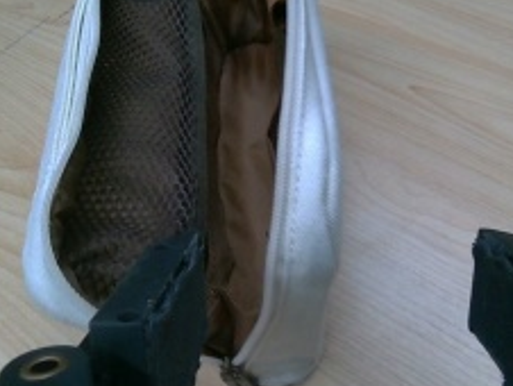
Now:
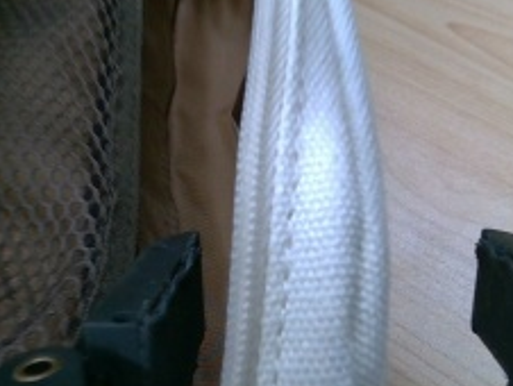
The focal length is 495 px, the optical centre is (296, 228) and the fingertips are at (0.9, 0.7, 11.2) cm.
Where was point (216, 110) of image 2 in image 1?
[248, 145]
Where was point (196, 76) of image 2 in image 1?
[234, 123]
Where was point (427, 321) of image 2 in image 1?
[393, 277]
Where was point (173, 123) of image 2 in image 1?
[219, 152]
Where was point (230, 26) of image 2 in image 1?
[256, 90]
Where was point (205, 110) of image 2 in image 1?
[240, 145]
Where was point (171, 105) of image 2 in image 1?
[218, 140]
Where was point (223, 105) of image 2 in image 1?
[252, 142]
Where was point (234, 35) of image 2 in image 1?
[259, 95]
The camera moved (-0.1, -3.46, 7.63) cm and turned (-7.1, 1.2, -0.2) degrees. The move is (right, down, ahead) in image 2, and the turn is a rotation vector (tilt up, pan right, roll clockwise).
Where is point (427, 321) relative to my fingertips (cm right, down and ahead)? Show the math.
In image 1: (393, 277)
Lens distortion: small
Corrected for the turn = (393, 277) rotated by (7.1, -1.2, 0.2) degrees = (382, 216)
Parallax in y = 216 - 321 = -105 px
Pixels from centre = 216 - 228 = -12 px
Depth = (focal length × move down - pixels from centre × move ahead) / parallax = (495 × (-3.46) - (-12) × 7.63) / (-105) = (-1712.7 - (-91.56)) / (-105) = -1621.14 / (-105) = 15.4 cm
Right of the camera = (x - centre x) × depth / focal length = (427 - 296) × 15.4 / 495 = 4.1 cm
Down from the camera = (y - centre y) × depth / focal length = (321 - 228) × 15.4 / 495 = 2.9 cm
Offset = (right, down, depth) - fingertips = (4.1, 2.9, 15.4) - (0.9, 0.7, 11.2) = (3.2, 2.2, 4.2) cm
Between the fingers? no
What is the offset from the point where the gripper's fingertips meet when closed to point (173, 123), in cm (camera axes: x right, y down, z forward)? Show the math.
In image 1: (219, 152)
Lens distortion: small
Corrected for the turn = (219, 152) rotated by (7.1, -1.2, 0.2) degrees = (206, 87)
Parallax in y = 87 - 123 = -36 px
Pixels from centre = 87 - 228 = -141 px
Depth = (focal length × move down - pixels from centre × move ahead) / parallax = (495 × (-3.46) - (-141) × 7.63) / (-36) = (-1712.7 - (-1075.83)) / (-36) = -636.87 / (-36) = 17.7 cm
Right of the camera = (x - centre x) × depth / focal length = (173 - 296) × 17.7 / 495 = -4.4 cm
Down from the camera = (y - centre y) × depth / focal length = (123 - 228) × 17.7 / 495 = -3.8 cm
Offset = (right, down, depth) - fingertips = (-4.4, -3.8, 17.7) - (0.9, 0.7, 11.2) = (-5.3, -4.5, 6.5) cm
Between the fingers? no
